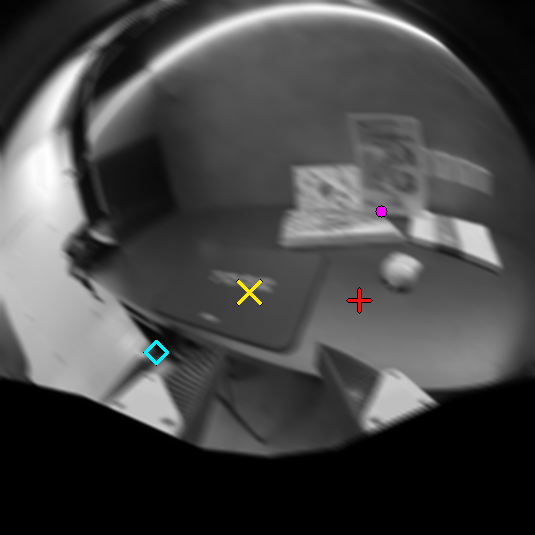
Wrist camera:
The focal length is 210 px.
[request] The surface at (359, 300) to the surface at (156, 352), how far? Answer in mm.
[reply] 1703 mm
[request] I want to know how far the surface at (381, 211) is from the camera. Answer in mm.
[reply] 565 mm
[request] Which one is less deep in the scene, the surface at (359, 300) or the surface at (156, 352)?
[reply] the surface at (359, 300)
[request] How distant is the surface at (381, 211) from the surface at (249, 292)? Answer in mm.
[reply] 483 mm
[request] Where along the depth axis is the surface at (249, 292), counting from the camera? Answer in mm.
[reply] 369 mm
